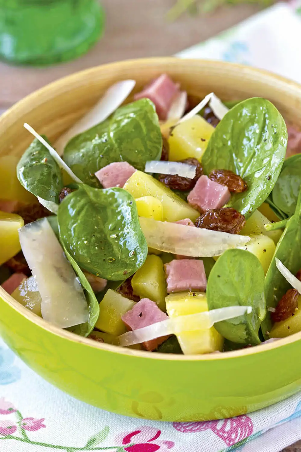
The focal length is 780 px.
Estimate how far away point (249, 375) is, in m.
0.273
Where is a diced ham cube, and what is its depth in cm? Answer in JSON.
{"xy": [145, 319], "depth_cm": 29.2}
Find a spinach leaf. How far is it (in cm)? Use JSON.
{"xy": [249, 150], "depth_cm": 33.5}
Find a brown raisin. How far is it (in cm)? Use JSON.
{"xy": [221, 220], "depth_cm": 30.6}
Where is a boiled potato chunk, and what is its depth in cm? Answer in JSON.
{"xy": [161, 194], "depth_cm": 31.9}
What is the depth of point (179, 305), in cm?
28.6
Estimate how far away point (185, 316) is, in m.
0.281
